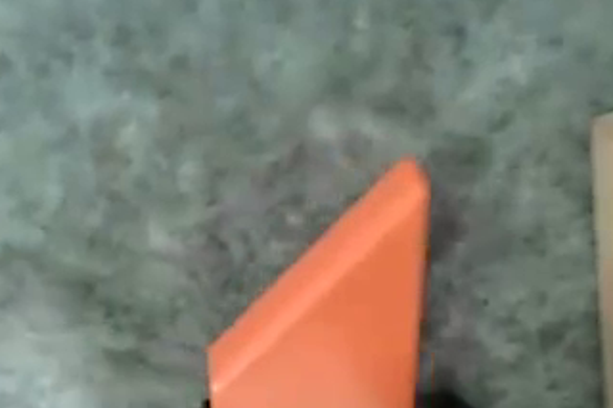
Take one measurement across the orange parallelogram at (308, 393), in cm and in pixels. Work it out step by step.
Actual size: about 2.5 cm
Edge pixels: (209, 386), (413, 402)
Apparent size = sqrt((413 - 209)^2 + (402 - 386)^2) = 205 px
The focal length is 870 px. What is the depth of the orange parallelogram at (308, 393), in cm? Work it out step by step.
Depth = focal length * actual size / apparent size = 870 * 2.5 / 205 = 10.6 cm
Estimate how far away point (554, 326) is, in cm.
10.4
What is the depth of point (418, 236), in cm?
9.2
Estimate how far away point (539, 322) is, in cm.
10.4
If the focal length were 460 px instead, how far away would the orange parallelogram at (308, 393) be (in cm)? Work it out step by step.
Depth = focal length * actual size / apparent size = 460 * 2.5 / 205 = 5.6 cm
